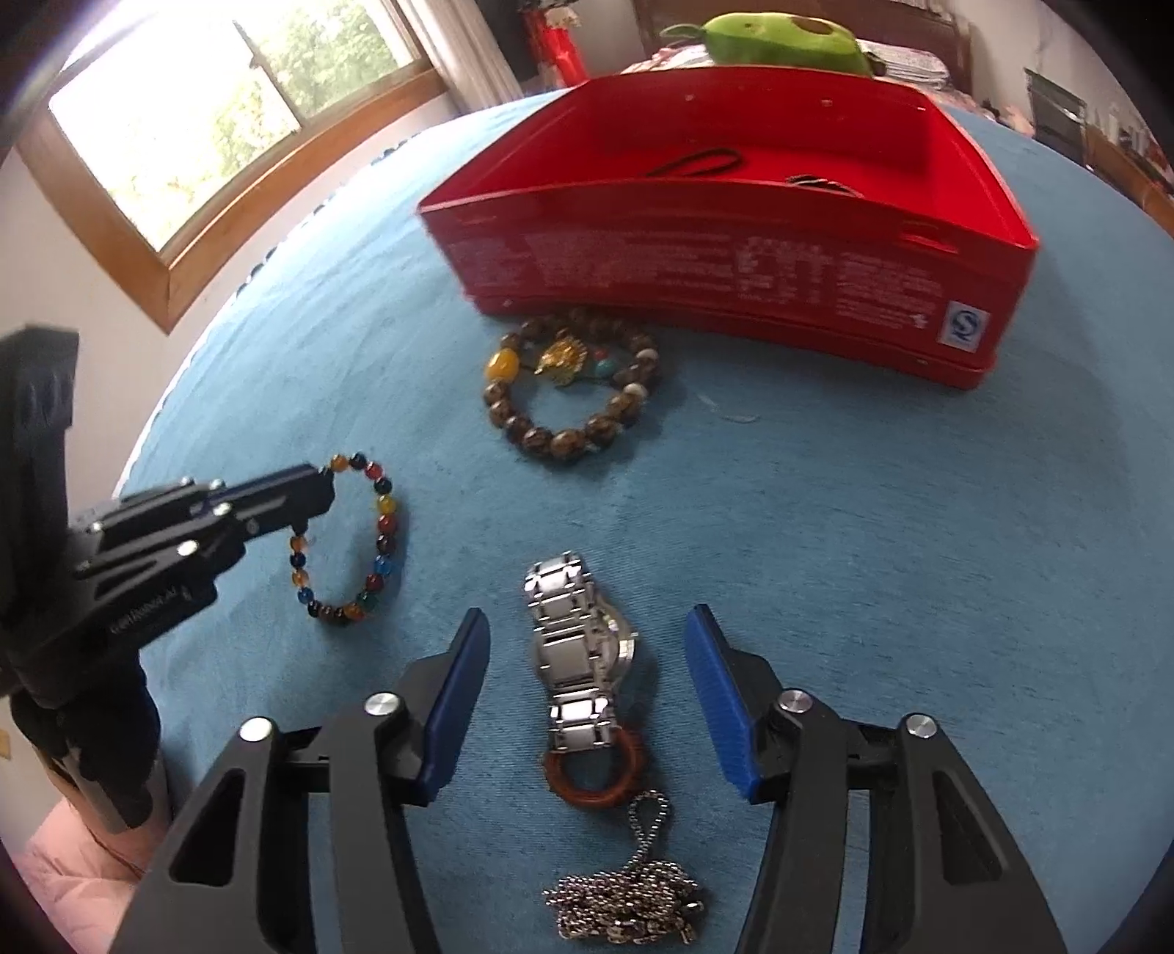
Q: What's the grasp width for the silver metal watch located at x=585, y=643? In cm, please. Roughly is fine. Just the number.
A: 3
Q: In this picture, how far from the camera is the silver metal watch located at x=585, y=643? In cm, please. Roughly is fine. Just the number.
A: 12
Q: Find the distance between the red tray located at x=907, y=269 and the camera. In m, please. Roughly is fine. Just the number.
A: 0.10
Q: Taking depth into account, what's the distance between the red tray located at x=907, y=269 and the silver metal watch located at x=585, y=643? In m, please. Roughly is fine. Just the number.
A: 0.15
